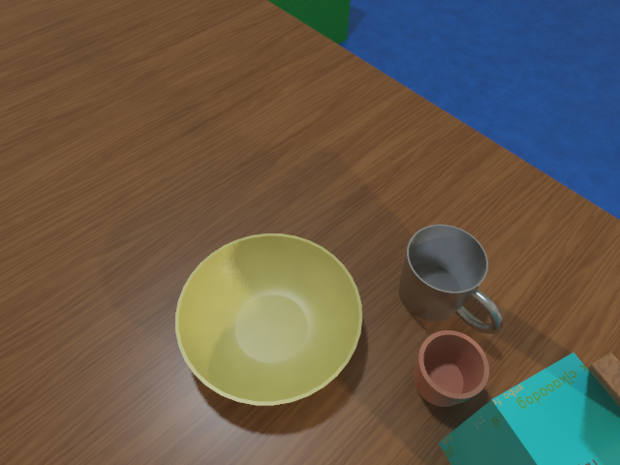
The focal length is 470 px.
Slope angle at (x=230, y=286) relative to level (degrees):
39
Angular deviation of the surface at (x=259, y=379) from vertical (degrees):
55
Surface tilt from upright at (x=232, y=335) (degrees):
86
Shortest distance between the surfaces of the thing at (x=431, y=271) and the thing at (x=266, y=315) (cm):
4.6
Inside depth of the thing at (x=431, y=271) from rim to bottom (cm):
6.3
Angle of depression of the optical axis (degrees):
55
